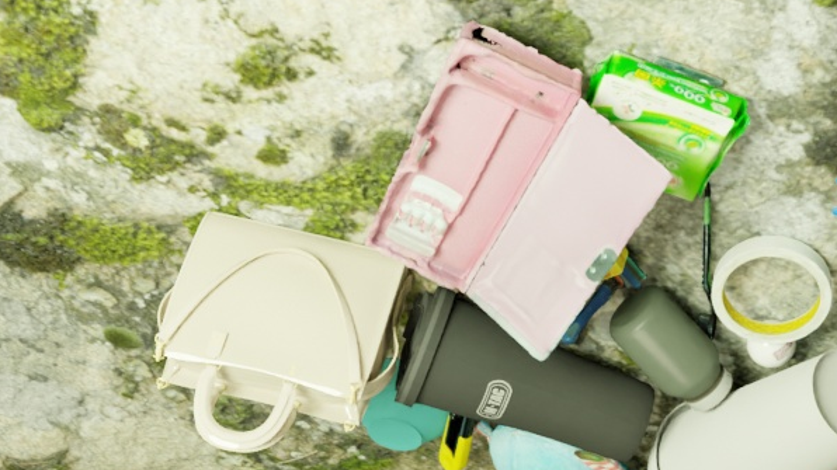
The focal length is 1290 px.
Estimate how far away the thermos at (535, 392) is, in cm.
110.7
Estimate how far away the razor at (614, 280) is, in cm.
108.1
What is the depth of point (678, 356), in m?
1.041
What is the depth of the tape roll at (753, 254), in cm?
102.0
